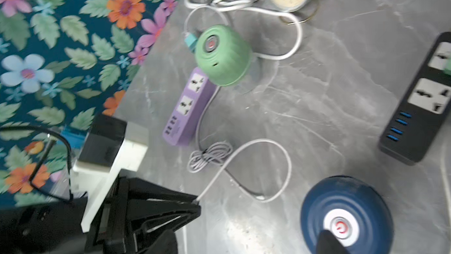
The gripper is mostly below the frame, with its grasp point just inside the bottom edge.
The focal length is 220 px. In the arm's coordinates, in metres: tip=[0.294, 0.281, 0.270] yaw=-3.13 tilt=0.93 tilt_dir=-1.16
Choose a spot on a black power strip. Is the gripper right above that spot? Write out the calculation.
Black power strip: at (424, 103)
Spot straight below the gripper: (309, 224)
Offset right in the image ≈ 0.133 m
Offset up in the image ≈ 0.126 m
Image right, in the arm's axes = (cos(yaw), sin(yaw)) = (cos(-3.13), sin(-3.13)) = (-1.000, -0.012)
Image up, in the arm's axes = (-sin(yaw), cos(yaw)) = (0.012, -1.000)
Move = offset right · image right + offset up · image up = 0.133 · (-1.000, -0.012) + 0.126 · (0.012, -1.000) = (-0.131, -0.128) m
Target = tip + move = (0.294, 0.281) + (-0.131, -0.128) = (0.163, 0.153) m
Distance to move = √((-0.131)² + (-0.128)²) = 0.183 m
Lined up (within 0.02 m)? 0.183 ≥ 0.02, so no
